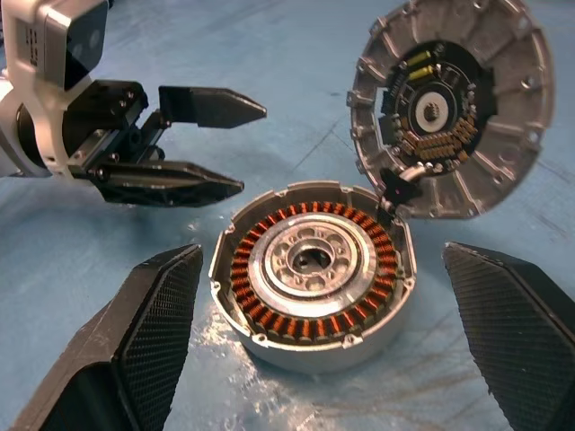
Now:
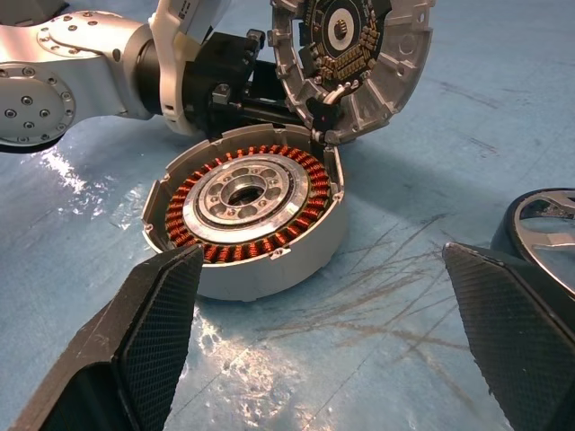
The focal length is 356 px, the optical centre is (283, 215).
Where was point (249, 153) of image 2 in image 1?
[313, 210]
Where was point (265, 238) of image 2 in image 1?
[333, 316]
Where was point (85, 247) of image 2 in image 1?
hidden
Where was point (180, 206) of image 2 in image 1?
[244, 261]
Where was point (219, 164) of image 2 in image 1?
[283, 218]
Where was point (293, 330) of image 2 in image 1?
[350, 411]
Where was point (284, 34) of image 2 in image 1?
[366, 99]
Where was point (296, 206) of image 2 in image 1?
[364, 284]
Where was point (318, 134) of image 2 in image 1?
[388, 204]
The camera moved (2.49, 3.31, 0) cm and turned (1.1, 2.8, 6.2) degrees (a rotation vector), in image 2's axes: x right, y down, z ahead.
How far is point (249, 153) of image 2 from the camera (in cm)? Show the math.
Same point in image 1: (313, 210)
Lens distortion: small
Without the rotation = (313, 210) rotated by (-1.1, -2.8, -6.2) degrees = (295, 215)
Disparity in y = 215 - 153 = 62 px
Pixels from centre = 215 - 215 = 0 px
Depth = (focal length · move down - pixels from centre · move ahead) / disparity = (356 · 3.31 - 0 · 0) / 62 = (1178.36 - 0) / 62 = 1178.36 / 62 = 19.0 cm
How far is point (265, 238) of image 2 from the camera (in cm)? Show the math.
Same point in image 1: (333, 316)
Lens distortion: small
Without the rotation = (333, 316) rotated by (-1.1, -2.8, -6.2) degrees = (327, 318)
Disparity in y = 318 - 238 = 80 px
Pixels from centre = 318 - 215 = 103 px
Depth = (focal length · move down - pixels from centre · move ahead) / disparity = (356 · 3.31 - 103 · 0) / 80 = (1178.36 - 0) / 80 = 1178.36 / 80 = 14.7 cm
